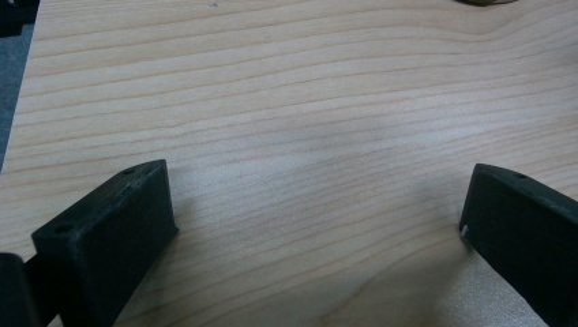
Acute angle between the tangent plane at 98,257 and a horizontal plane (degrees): 83
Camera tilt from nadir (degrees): 25
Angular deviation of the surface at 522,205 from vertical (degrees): 6
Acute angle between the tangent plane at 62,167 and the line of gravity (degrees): 90
